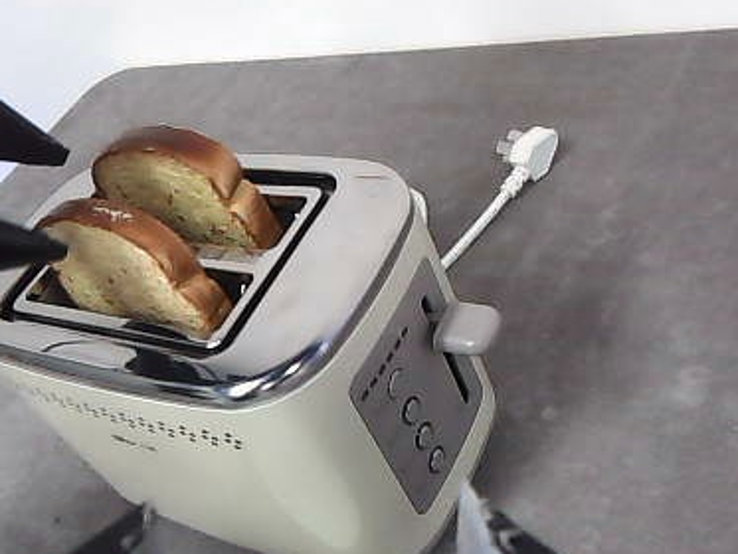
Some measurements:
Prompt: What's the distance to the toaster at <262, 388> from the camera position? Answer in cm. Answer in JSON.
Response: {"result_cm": 36.2}

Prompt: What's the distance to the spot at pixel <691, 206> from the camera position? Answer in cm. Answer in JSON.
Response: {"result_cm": 59.8}

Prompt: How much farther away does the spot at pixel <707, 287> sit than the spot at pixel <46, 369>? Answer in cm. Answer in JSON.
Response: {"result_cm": 11.7}

